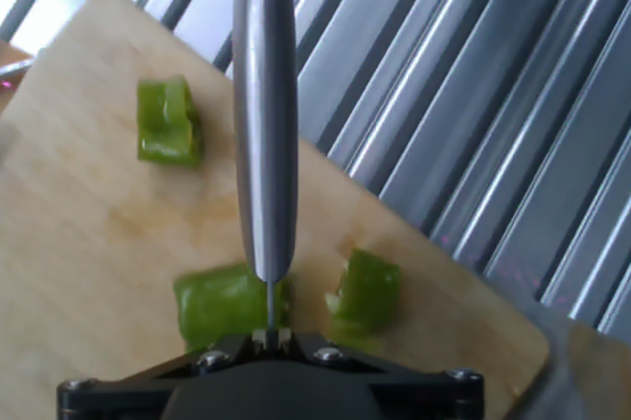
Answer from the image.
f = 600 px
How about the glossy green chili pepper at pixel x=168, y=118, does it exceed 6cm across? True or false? False
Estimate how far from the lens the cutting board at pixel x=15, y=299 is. I'd say 33.4cm.
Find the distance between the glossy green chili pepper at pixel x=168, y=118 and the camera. I'd estimate 32.1cm.
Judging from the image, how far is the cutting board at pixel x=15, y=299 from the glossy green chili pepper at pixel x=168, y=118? approx 13.2cm
